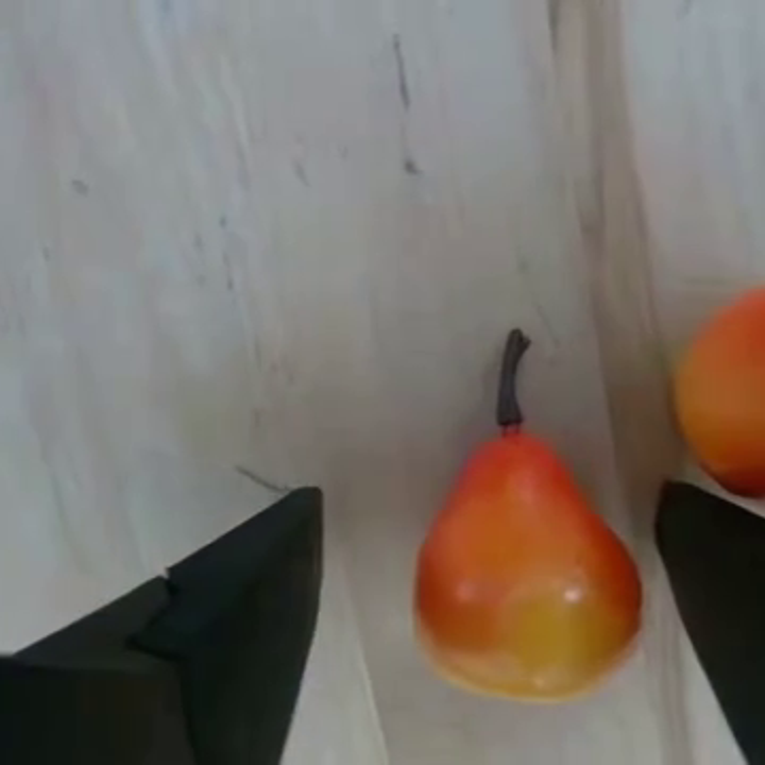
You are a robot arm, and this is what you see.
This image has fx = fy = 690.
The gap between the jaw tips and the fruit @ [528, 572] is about 26 millimetres.
